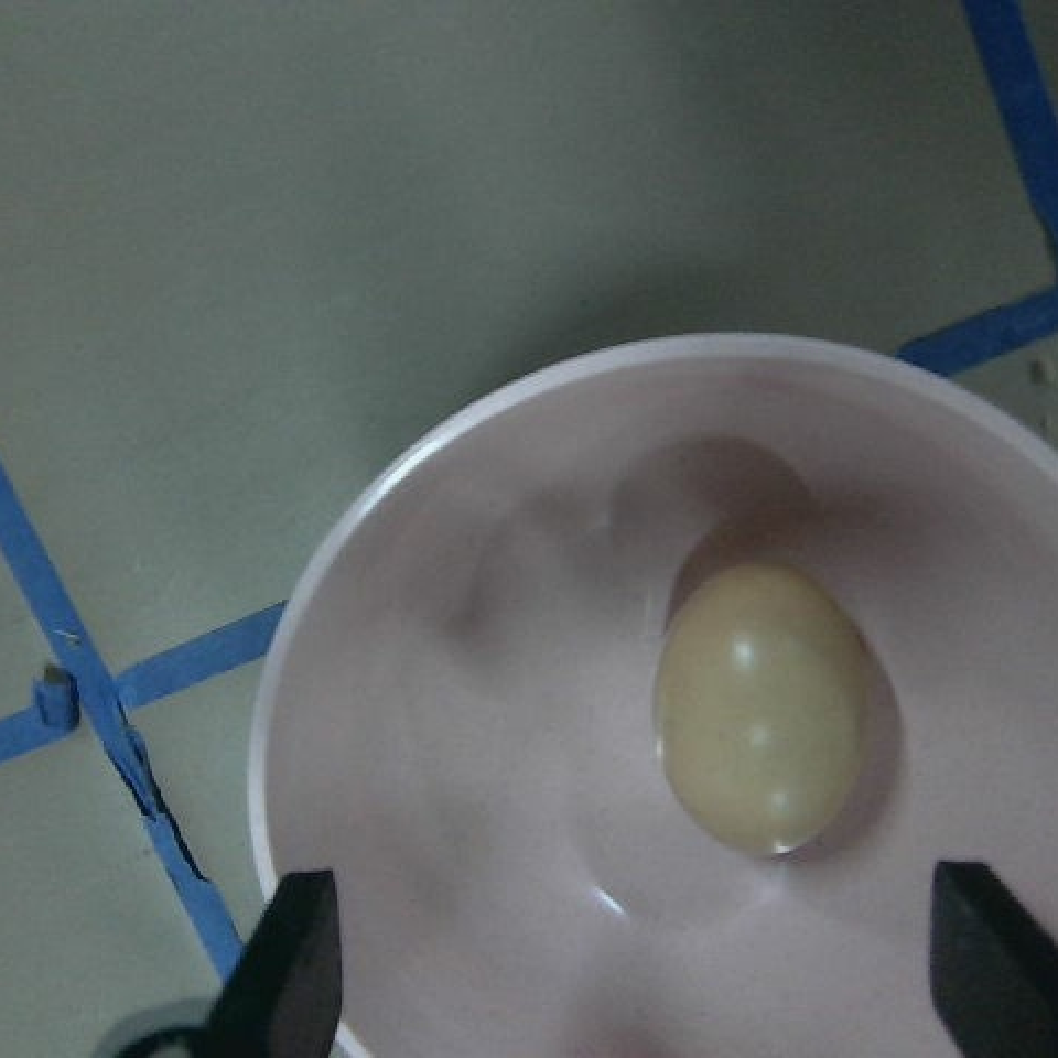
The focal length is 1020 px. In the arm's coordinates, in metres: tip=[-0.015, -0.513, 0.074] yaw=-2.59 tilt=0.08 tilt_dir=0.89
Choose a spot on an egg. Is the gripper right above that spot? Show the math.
Egg: at (765, 662)
Going straight down, the gripper lands at: (629, 749)
Offset right in the image ≈ 0.026 m
Offset up in the image ≈ 0.029 m
Image right, in the arm's axes = (cos(yaw), sin(yaw)) = (cos(-2.59), sin(-2.59)) = (-0.852, -0.524)
Image up, in the arm's axes = (-sin(yaw), cos(yaw)) = (0.524, -0.852)
Move = offset right × image right + offset up × image up = 0.026 × (-0.852, -0.524) + 0.029 × (0.524, -0.852) = (-0.007, -0.038) m
Goal = tip + move = (-0.015, -0.513) + (-0.007, -0.038) = (-0.022, -0.551) m
Distance to move = √((-0.007)² + (-0.038)²) = 0.039 m
Lined up (within 0.02 m)? 0.039 ≥ 0.02, so no
